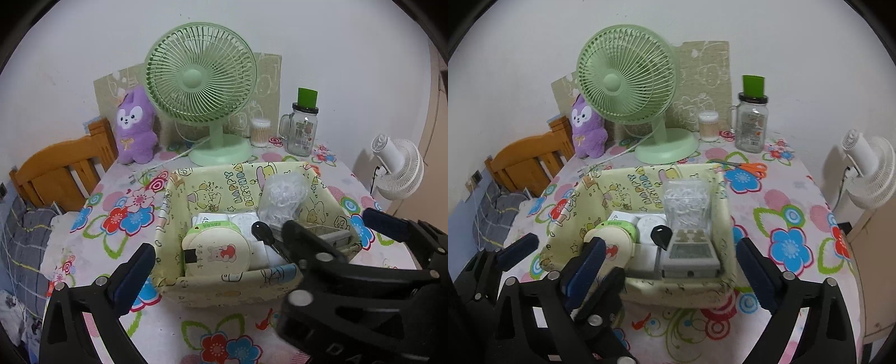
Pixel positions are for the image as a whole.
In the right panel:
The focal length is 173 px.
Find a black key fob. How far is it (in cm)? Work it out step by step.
Position in the image: (661, 235)
Opposite edges: (656, 245), (665, 225)
Apparent span = √((665 - 656)² + (245 - 225)²) = 22 px
Real span ≈ 3.0 cm
Depth = focal length × real span / apparent span = 173 × 3.0 / 22 = 23.6 cm
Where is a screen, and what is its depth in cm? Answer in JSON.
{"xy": [690, 252], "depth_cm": 14.1}
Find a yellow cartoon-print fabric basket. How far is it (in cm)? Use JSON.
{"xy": [566, 224], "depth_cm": 18.5}
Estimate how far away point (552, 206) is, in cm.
35.8
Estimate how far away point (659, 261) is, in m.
0.21
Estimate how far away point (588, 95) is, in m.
0.29
